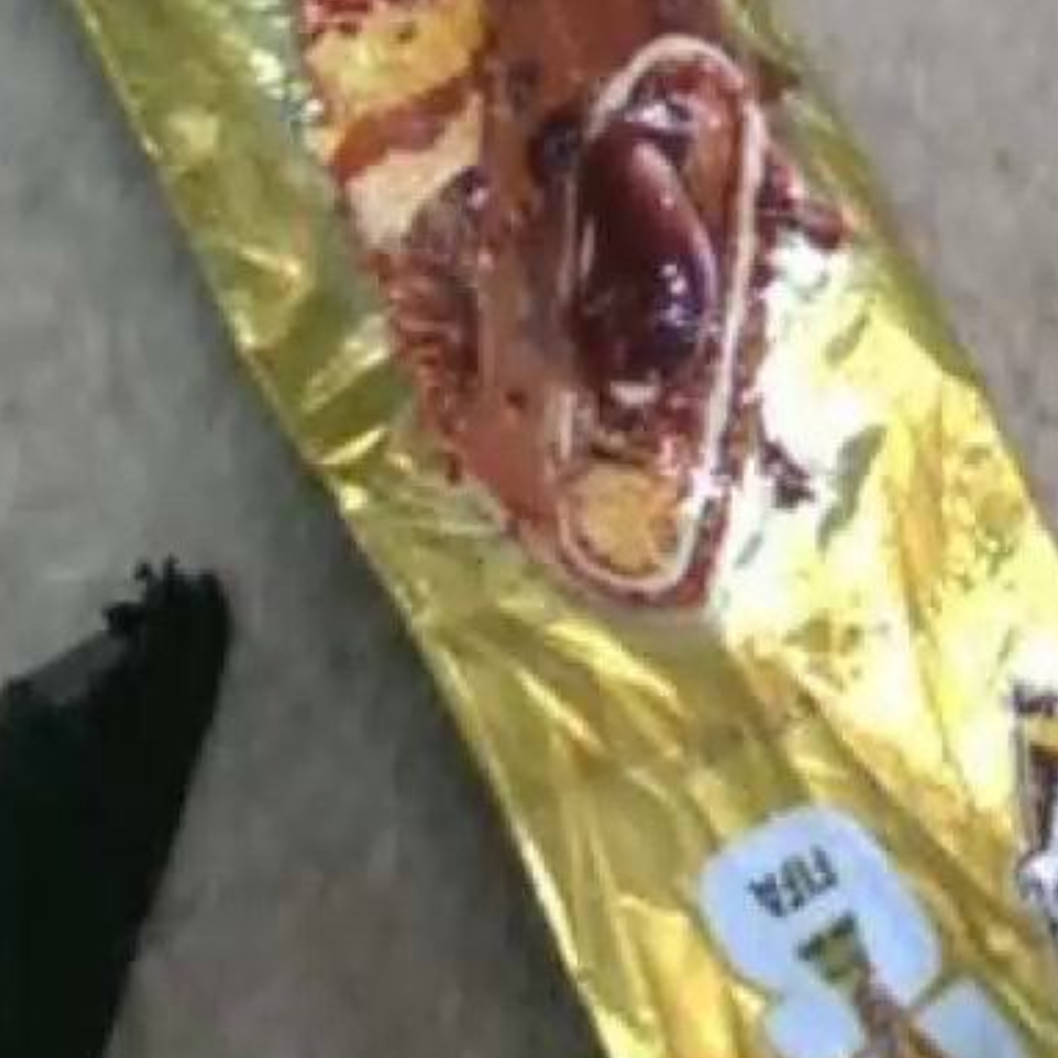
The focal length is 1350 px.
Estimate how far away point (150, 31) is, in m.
0.130
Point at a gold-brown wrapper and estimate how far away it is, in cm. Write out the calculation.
Pixel: (570, 294)
Endpoints: (411, 625), (960, 352)
Size in the image = sqrt((960 - 411)^2 + (625 - 352)^2) = 613 px
Actual size: about 5.3 cm
Depth = focal length * actual size / size in the image = 1350 * 5.3 / 613 = 11.7 cm
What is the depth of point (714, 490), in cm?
11.9
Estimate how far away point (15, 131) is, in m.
0.127
